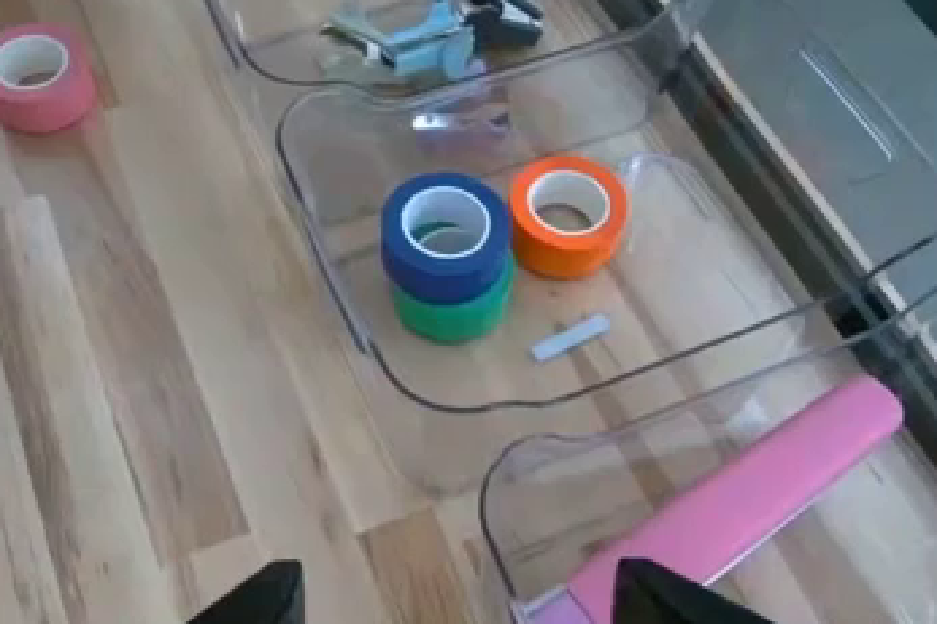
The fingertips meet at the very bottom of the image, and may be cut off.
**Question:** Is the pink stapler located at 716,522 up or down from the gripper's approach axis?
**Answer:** Down.

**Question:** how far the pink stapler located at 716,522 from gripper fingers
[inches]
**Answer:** 10.0 inches.

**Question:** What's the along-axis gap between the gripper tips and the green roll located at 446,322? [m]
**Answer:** 0.333 metres.

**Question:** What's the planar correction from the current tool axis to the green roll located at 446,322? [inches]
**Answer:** 0.8 inches to the right and 1.6 inches down.

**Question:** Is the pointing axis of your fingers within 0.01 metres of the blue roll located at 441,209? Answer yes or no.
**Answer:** No.

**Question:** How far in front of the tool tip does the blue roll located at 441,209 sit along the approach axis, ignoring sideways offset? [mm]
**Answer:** 344 millimetres.

